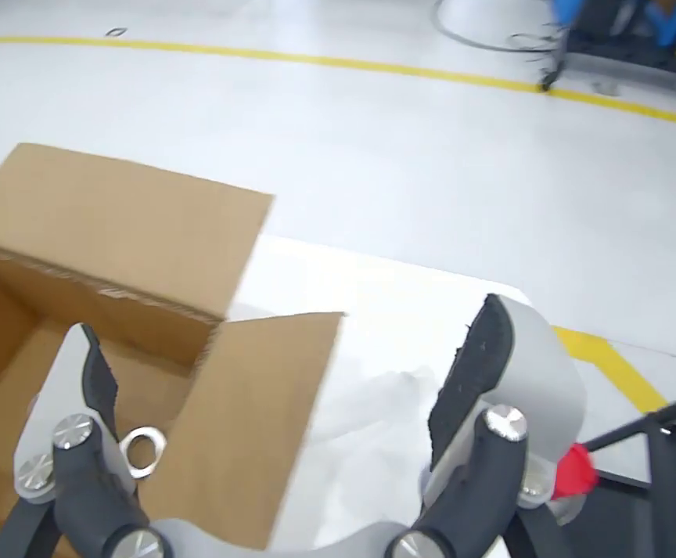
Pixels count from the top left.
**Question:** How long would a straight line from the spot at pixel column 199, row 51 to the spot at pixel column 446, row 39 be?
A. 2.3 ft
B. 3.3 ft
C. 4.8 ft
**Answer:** C

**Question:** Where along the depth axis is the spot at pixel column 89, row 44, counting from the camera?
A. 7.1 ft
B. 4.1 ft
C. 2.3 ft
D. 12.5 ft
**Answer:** A

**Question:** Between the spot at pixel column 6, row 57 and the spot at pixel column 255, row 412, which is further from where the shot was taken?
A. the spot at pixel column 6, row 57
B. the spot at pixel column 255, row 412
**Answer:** A

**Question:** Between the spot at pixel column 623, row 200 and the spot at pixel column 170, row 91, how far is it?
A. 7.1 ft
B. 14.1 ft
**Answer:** A

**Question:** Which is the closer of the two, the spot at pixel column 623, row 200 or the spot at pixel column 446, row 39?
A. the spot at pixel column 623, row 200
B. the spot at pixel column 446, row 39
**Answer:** A

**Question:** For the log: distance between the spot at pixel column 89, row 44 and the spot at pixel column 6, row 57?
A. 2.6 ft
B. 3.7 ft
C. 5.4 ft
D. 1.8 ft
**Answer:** D

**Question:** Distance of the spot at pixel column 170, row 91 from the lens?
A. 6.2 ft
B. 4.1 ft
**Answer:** A

